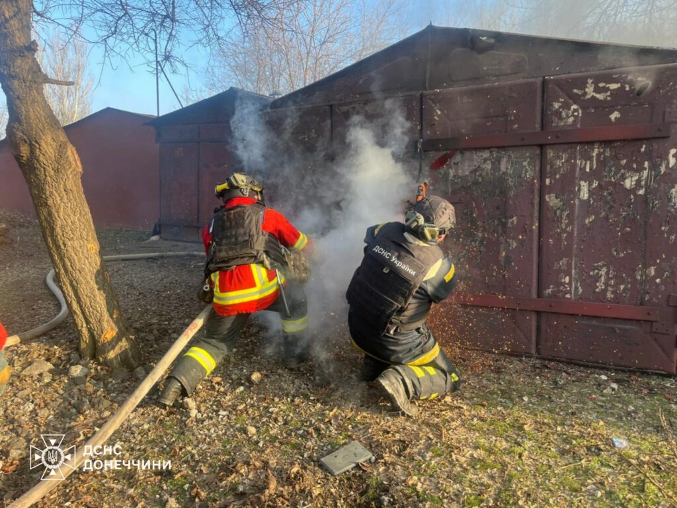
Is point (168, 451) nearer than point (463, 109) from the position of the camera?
Yes

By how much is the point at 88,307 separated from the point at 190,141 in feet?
24.3

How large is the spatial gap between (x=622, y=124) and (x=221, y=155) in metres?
8.01

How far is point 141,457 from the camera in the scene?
2.83 meters

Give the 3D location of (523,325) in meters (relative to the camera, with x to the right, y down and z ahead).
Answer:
(1.62, 0.63, 4.06)

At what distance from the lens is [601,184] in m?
3.70

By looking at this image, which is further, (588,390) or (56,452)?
(588,390)

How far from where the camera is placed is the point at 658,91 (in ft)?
11.3

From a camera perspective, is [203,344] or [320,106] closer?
[203,344]

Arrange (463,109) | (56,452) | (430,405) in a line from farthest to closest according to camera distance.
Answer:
(463,109) → (430,405) → (56,452)

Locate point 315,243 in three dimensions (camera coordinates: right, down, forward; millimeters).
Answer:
(-236, -113, 4809)

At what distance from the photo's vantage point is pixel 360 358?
4160 millimetres

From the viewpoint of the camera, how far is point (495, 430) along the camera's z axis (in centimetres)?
302

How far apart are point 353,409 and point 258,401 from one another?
0.72 metres

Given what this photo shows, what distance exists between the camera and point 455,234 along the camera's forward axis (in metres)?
4.23

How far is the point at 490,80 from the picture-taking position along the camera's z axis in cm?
405

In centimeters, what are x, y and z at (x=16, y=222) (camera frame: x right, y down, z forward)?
(-883, -86, 1274)

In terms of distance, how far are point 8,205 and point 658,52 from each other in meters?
17.7

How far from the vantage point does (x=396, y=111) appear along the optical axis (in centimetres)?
434

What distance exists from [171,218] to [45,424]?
8.23m

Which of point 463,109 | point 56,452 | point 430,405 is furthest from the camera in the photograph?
point 463,109

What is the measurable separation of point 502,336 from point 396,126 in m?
2.15

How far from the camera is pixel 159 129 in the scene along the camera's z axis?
10.9 metres
